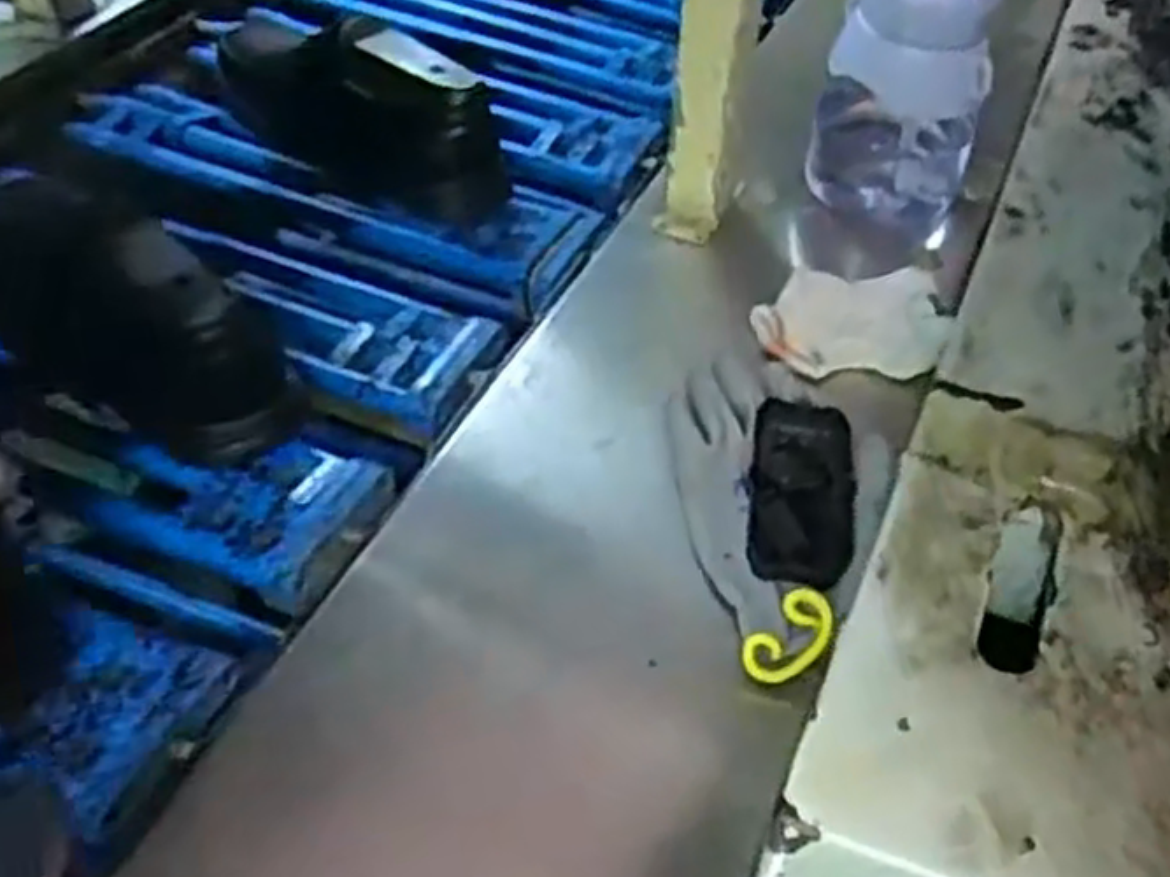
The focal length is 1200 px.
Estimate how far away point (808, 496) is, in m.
0.603
